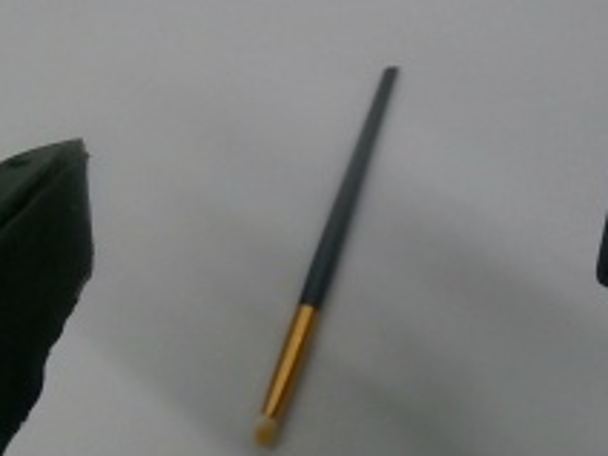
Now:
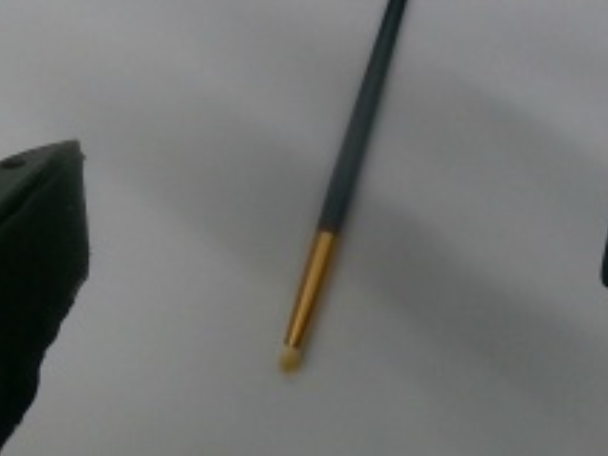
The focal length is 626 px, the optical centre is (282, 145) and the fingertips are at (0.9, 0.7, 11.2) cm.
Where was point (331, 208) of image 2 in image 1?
[313, 285]
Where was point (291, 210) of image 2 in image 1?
[273, 283]
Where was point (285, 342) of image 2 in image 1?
[262, 412]
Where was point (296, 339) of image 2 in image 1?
[274, 410]
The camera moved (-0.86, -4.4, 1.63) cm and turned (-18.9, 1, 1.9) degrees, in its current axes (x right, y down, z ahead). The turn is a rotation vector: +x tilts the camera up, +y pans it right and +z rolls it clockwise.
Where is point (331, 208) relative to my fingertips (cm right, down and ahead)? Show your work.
Match in image 1: (313, 285)
Lens distortion: small
With the camera's turn undone = (313, 285) rotated by (18.9, -1, -1.9) degrees = (303, 75)
Disparity in y = 75 - 208 = -133 px
Pixels from centre = 75 - 145 = -70 px
Depth = (focal length * move down - pixels from centre * move ahead) / disparity = (626 * (-4.4) - (-70) * 1.63) / (-133) = (-2754.4 - (-114.1)) / (-133) = -2640.3 / (-133) = 19.9 cm
Right of the camera = (x - centre x) * depth / focal length = (331 - 282) * 19.9 / 626 = 1.6 cm
Down from the camera = (y - centre y) * depth / focal length = (208 - 145) * 19.9 / 626 = 2.0 cm
Offset = (right, down, depth) - fingertips = (1.6, 2.0, 19.9) - (0.9, 0.7, 11.2) = (0.7, 1.3, 8.7) cm
Between the fingers? no
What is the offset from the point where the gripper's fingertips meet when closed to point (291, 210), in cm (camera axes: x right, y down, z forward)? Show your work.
Match in image 1: (273, 283)
Lens distortion: small
With the camera's turn undone = (273, 283) rotated by (18.9, -1, -1.9) degrees = (263, 74)
Disparity in y = 74 - 210 = -136 px
Pixels from centre = 74 - 145 = -71 px
Depth = (focal length * move down - pixels from centre * move ahead) / disparity = (626 * (-4.4) - (-71) * 1.63) / (-136) = (-2754.4 - (-115.73)) / (-136) = -2638.67 / (-136) = 19.4 cm
Right of the camera = (x - centre x) * depth / focal length = (291 - 282) * 19.4 / 626 = 0.3 cm
Down from the camera = (y - centre y) * depth / focal length = (210 - 145) * 19.4 / 626 = 2.0 cm
Offset = (right, down, depth) - fingertips = (0.3, 2.0, 19.4) - (0.9, 0.7, 11.2) = (-0.6, 1.3, 8.2) cm
Between the fingers? no
